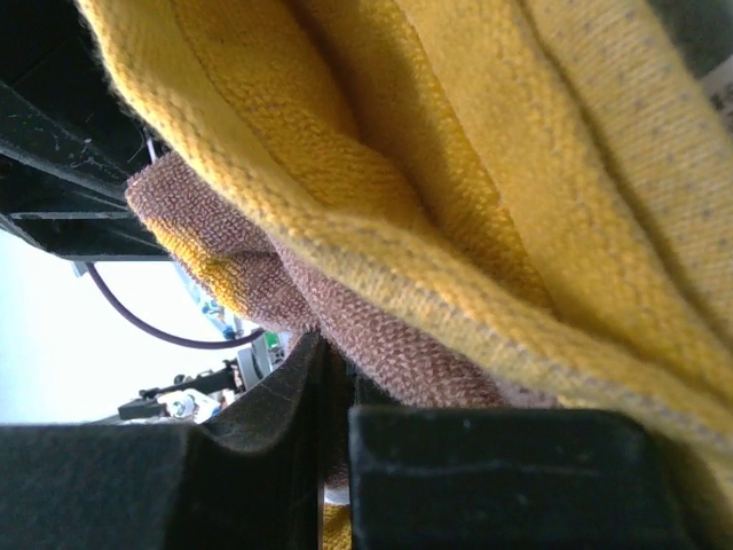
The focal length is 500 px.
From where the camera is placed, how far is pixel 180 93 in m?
0.074

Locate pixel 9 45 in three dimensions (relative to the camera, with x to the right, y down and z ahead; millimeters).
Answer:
(-107, -69, 146)

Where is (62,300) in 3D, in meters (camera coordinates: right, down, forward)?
(-1.412, 0.120, 2.287)

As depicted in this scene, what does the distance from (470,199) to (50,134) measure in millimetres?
122

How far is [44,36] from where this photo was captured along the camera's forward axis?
0.155 metres

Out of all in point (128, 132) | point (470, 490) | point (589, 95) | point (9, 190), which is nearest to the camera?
point (470, 490)

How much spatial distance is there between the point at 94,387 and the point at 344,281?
2635mm

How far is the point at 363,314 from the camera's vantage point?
0.084 m

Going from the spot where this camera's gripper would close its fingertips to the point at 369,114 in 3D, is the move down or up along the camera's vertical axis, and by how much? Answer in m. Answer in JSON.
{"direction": "up", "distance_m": 0.047}

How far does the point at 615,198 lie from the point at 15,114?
14.7 cm

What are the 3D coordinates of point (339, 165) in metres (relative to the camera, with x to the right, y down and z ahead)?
(-0.004, -0.017, 0.079)

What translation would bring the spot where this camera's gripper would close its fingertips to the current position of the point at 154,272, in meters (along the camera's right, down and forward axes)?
(-1.032, -0.032, 2.269)

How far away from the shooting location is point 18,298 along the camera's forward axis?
2.233m

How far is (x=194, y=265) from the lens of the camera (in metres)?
0.121

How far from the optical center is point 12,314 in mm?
2223

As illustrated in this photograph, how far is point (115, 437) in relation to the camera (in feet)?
0.108

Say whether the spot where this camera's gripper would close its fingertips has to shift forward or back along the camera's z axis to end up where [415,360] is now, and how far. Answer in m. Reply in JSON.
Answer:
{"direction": "back", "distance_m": 0.065}

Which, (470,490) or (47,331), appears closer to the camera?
(470,490)

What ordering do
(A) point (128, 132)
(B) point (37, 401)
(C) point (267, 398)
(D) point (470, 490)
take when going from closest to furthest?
(D) point (470, 490) → (C) point (267, 398) → (A) point (128, 132) → (B) point (37, 401)

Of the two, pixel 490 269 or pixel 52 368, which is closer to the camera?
pixel 490 269

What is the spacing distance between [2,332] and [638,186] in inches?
107.65

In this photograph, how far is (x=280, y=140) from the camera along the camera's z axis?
0.254 feet

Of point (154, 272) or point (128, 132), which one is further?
point (154, 272)

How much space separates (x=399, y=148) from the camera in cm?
8.5

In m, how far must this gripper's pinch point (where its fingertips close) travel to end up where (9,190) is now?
0.118

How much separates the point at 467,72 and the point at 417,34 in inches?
0.47
